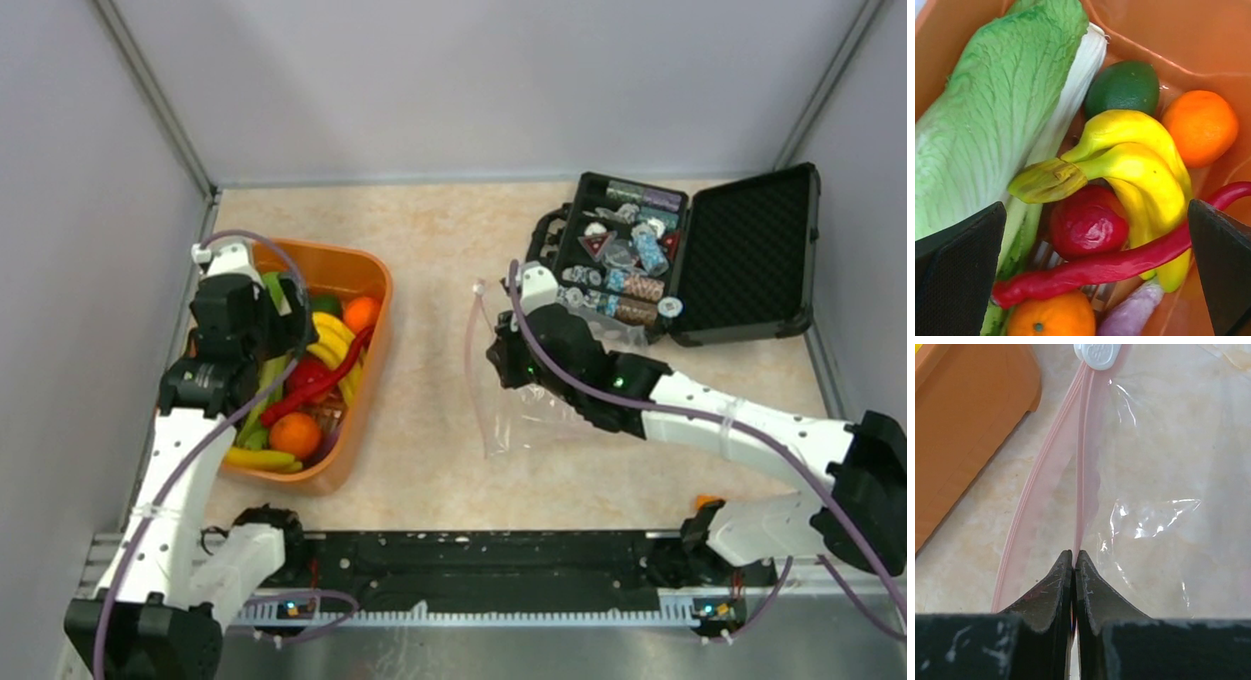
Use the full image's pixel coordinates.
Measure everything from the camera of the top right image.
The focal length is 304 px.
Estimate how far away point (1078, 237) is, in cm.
25.0
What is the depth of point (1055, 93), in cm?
22.3
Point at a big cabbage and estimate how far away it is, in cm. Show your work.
Location: (985, 119)
Opposite edges: (922, 114), (1013, 175)
Span in the image = sqrt((1013 - 922)^2 + (175 - 114)^2) = 110 px
Real span ≈ 6.9 cm
Depth = focal length * real span / span in the image = 304 * 6.9 / 110 = 19.1 cm
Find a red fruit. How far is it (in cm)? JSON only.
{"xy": [1087, 223], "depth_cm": 25.0}
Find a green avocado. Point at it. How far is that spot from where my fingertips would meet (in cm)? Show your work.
Where the fingertips would meet: at (1098, 207), depth ≈ 14.9 cm
Green avocado: at (1125, 85), depth ≈ 27.3 cm
Forward = object depth - fingertip depth = 27.3 - 14.9 = 12.4 cm
Right of the fingertips ≈ 2.4 cm
Down from the fingertips ≈ -9.4 cm
Straight-line distance = sqrt(forward^2 + right^2 + down^2) = sqrt(12.4^2 + 2.4^2 + (-9.4)^2) = 15.7 cm
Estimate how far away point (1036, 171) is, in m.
0.21
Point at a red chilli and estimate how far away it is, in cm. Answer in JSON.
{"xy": [1126, 262], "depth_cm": 24.1}
